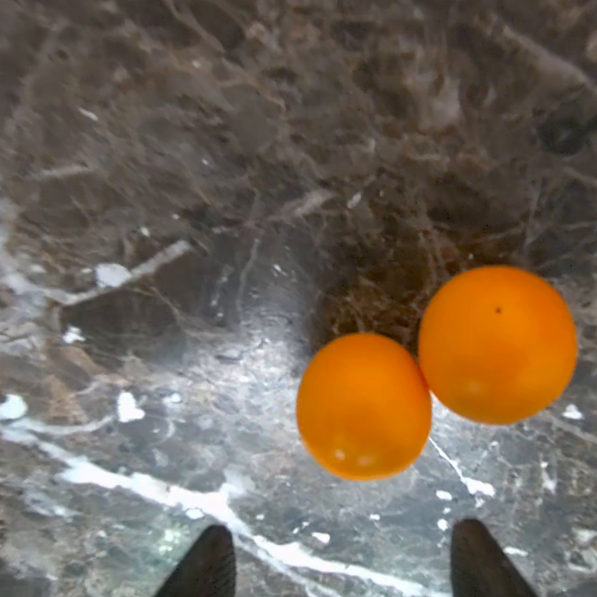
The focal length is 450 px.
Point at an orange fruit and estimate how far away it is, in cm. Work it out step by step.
Pixel: (498, 329)
Edge pixels: (418, 345), (577, 345)
Span in pixels = 577 - 418 = 159 px
Real span: about 3.2 cm
Distance = focal length * real span / span in pixels = 450 * 3.2 / 159 = 9.1 cm
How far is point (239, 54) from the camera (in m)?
0.102
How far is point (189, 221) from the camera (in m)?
0.116
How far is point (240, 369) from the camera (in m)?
0.128
